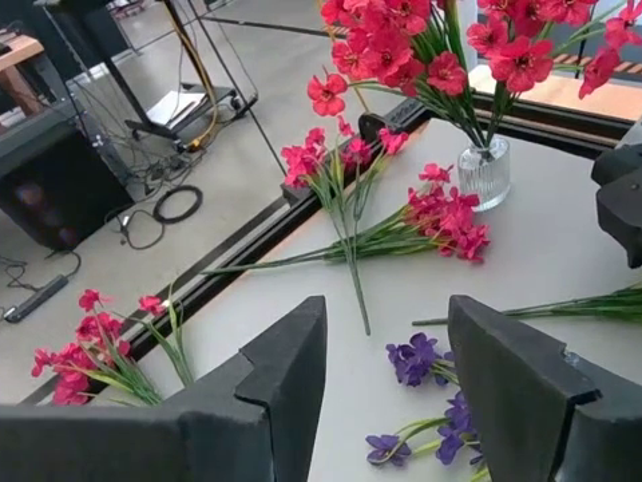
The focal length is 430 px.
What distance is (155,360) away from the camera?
0.504 m

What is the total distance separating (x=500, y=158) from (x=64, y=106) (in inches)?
97.15

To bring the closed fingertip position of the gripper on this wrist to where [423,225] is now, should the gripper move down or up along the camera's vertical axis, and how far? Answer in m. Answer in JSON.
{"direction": "up", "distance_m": 0.038}

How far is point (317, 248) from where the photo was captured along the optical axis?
549 mm

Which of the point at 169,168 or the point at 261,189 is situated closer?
the point at 261,189

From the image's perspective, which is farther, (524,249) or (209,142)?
(209,142)

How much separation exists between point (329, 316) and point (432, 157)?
0.283 m

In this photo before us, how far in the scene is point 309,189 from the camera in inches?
24.23

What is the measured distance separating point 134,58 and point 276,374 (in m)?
4.906

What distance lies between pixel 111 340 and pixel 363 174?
14.82 inches

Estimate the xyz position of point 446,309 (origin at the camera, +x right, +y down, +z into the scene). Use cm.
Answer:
(12.8, 7.0, 43.5)

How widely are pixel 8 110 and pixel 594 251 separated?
2.852m

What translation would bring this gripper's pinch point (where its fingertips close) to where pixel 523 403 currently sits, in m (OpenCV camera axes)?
(0.016, 0.006, -0.040)

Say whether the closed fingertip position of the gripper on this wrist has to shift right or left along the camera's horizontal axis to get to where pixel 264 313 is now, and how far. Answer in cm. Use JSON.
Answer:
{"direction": "left", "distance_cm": 8.2}

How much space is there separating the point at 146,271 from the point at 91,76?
1.914m

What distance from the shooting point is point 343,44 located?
32.5 centimetres

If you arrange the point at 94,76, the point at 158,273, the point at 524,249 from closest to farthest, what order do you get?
the point at 524,249 → the point at 158,273 → the point at 94,76

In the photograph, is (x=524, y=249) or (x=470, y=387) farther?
(x=524, y=249)

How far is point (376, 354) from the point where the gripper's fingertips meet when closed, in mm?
331

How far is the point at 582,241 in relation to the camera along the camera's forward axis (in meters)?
0.439

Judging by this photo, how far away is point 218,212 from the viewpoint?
7.345 feet

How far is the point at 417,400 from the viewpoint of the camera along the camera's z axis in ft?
1.239

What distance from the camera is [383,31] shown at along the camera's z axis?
1.035ft

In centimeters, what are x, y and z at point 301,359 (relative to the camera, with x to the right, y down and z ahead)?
(-0.3, 2.0, 7.4)

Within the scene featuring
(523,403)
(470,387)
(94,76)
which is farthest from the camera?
(94,76)

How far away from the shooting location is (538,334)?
79mm

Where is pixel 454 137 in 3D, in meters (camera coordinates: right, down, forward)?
(0.195, -0.152, 0.624)
